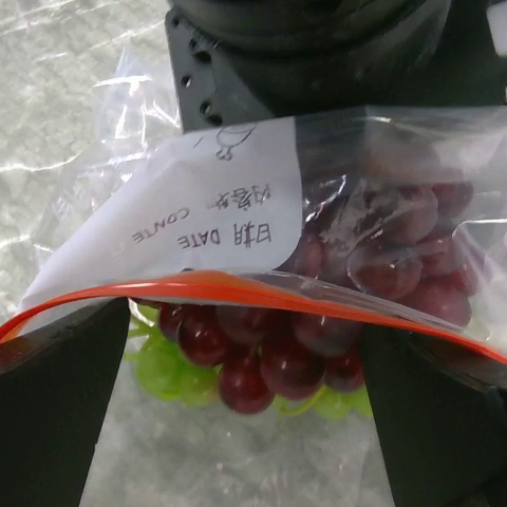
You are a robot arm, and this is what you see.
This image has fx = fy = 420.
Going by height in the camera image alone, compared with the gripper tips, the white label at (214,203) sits higher.
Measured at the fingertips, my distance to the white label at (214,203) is 4.7 centimeters.
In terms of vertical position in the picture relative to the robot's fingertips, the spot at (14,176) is further up.
